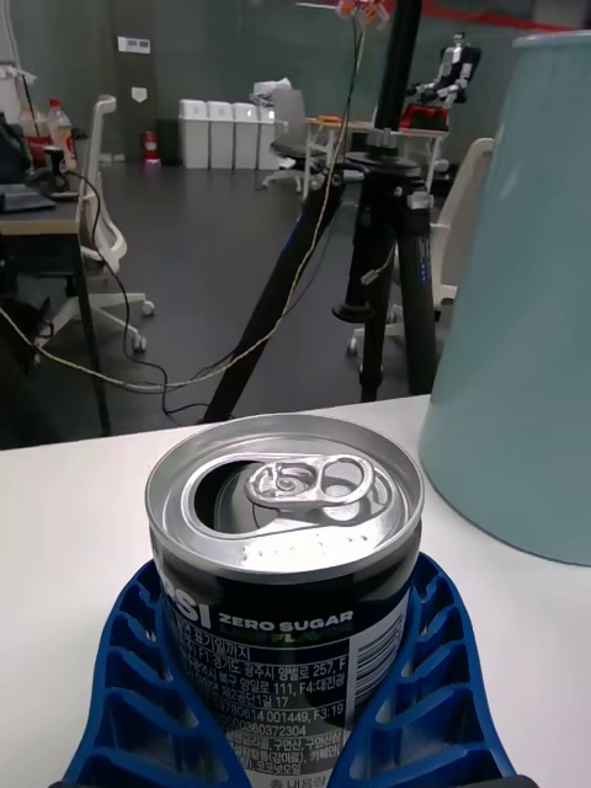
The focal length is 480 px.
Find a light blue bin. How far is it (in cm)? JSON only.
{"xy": [507, 425], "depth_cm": 23.2}
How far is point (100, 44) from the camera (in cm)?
499.5
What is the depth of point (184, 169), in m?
5.838
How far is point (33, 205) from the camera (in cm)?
118.0
